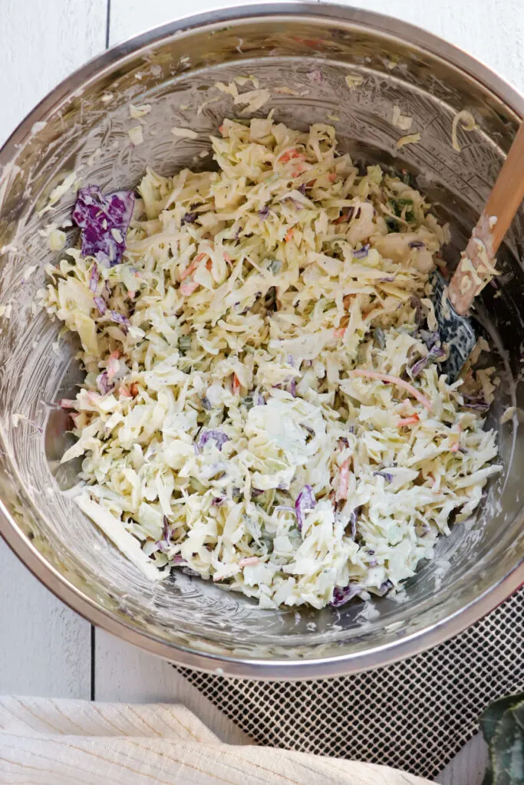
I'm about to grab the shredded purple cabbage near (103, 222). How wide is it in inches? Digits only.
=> 1
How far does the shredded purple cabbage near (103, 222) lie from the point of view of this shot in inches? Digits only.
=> 20
